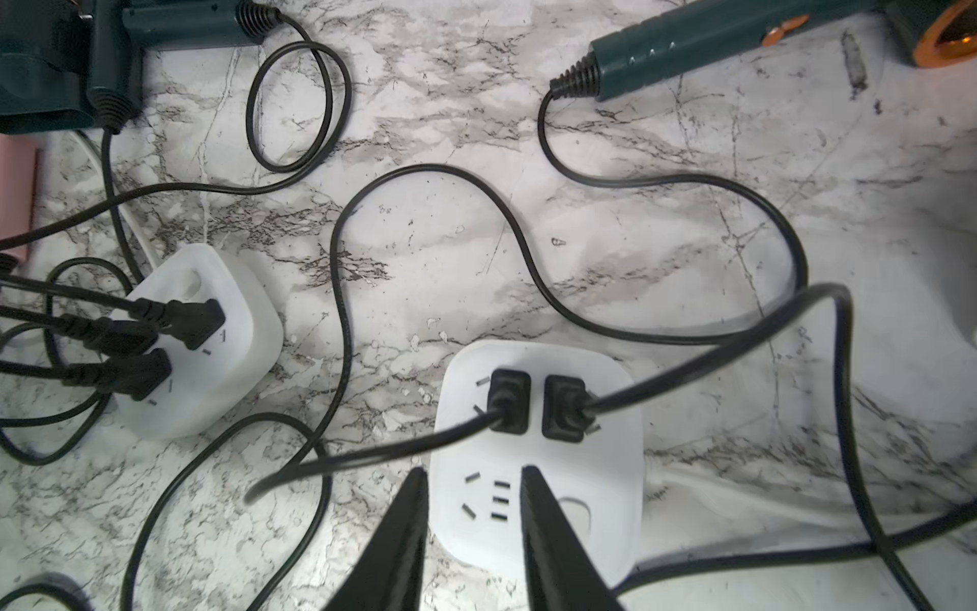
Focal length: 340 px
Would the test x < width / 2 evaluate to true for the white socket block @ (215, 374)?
Yes

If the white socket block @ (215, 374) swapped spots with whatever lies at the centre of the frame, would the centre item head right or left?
Left

